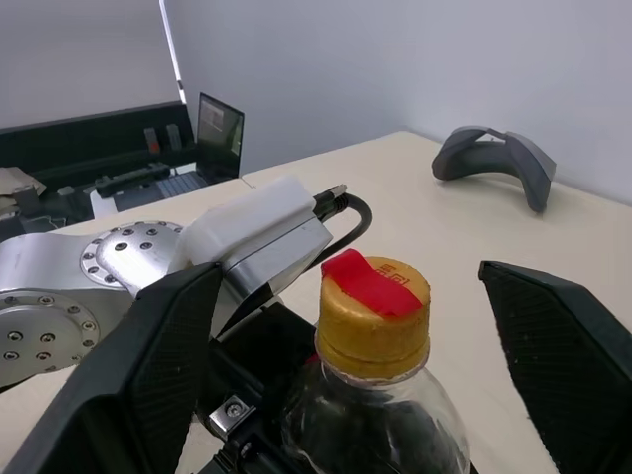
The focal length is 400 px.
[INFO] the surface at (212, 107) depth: 102.0 cm
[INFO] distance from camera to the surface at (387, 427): 9.5 cm
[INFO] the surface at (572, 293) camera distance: 7.6 cm
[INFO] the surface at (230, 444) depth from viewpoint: 12.1 cm
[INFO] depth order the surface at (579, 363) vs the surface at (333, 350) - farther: The surface at (333, 350)
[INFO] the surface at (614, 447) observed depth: 6.2 cm
